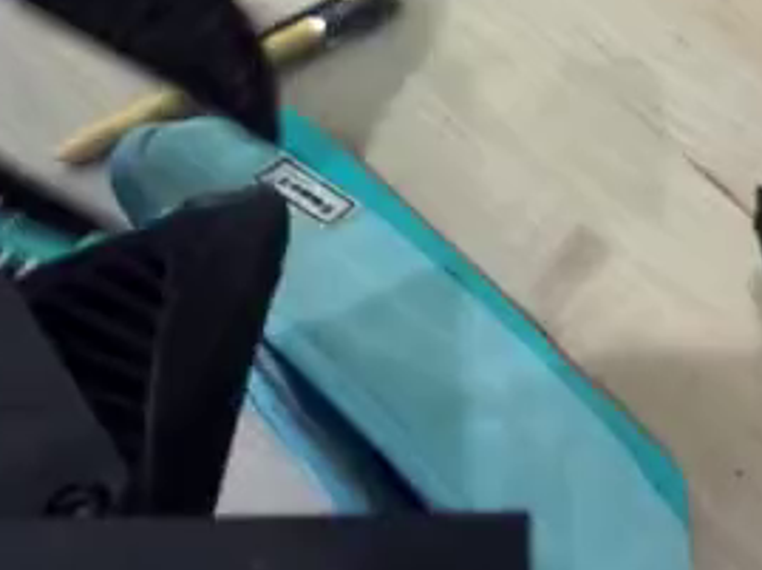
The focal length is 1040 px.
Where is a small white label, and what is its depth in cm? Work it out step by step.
Position in the image: (315, 197)
Endpoints: (272, 165), (340, 216)
Span in the image = sqrt((340 - 272)**2 + (216 - 165)**2) = 85 px
Real span ~ 3.0 cm
Depth = focal length * real span / span in the image = 1040 * 3.0 / 85 = 36.7 cm
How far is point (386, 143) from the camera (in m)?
0.403
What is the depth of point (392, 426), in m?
0.288
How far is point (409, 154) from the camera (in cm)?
40.1
